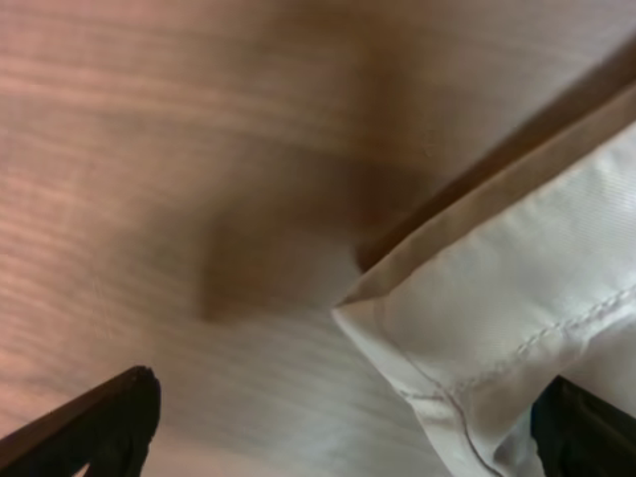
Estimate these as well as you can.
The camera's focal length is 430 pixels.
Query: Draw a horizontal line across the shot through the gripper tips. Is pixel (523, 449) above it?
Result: no
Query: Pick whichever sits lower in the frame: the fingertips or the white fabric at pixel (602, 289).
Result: the fingertips
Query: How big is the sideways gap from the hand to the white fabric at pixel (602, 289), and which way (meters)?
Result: right by 0.051 meters
